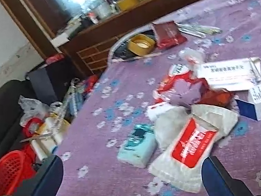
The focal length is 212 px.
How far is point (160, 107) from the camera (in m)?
0.352
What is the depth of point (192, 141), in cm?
25.9
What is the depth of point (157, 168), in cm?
26.4
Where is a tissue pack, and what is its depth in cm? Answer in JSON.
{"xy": [138, 145], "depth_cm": 32.4}
